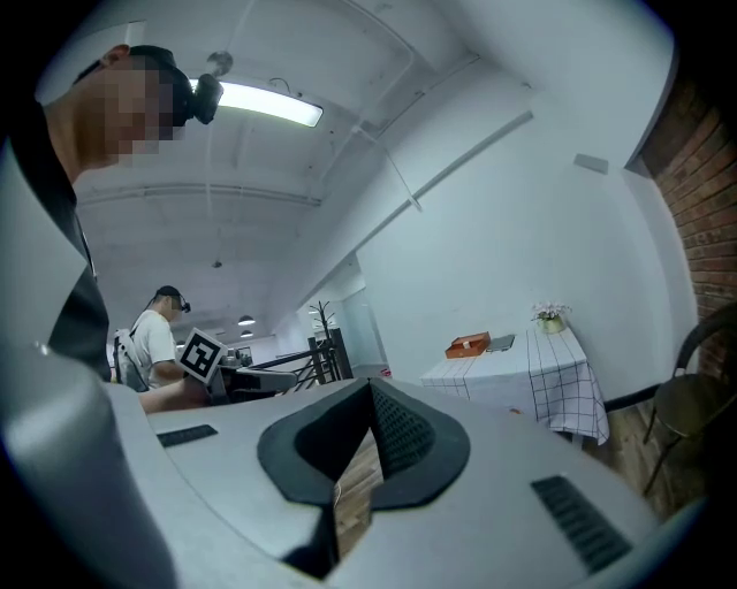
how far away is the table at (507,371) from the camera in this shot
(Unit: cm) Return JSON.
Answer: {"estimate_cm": 60.2}
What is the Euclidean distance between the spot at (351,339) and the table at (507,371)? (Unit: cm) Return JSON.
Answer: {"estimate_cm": 534.0}
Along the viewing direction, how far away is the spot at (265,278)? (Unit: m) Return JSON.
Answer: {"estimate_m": 5.224}
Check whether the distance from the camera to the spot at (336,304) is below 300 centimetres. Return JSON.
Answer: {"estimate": false}
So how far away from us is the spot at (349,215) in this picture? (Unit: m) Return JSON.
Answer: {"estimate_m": 2.238}
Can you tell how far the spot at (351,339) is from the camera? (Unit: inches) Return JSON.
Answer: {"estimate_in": 222.7}
